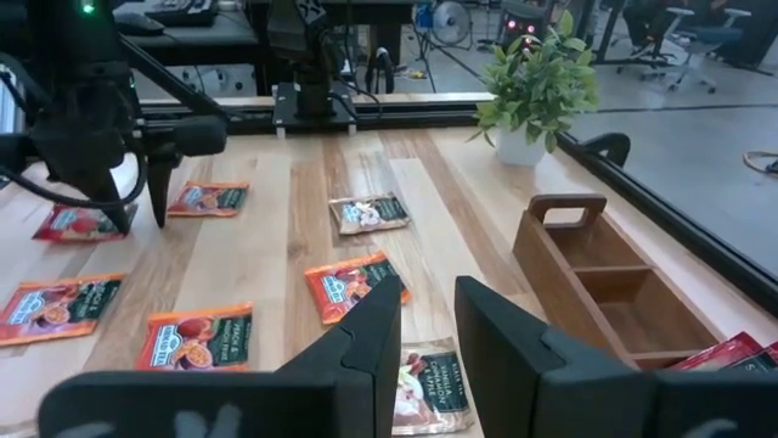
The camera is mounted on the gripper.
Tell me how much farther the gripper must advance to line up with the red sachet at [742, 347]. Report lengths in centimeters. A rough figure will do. 9
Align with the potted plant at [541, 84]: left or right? right
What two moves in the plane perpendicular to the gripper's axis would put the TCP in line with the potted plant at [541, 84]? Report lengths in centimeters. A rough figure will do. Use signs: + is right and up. (16, 4)
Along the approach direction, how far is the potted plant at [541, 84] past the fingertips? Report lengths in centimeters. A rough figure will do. 39
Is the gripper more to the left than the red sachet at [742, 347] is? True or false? true
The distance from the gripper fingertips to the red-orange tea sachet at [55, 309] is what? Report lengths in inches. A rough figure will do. 13
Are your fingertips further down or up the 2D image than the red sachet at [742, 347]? up
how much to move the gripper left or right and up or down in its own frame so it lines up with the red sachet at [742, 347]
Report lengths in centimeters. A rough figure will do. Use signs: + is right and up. (19, -9)
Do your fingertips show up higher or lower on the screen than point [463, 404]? higher
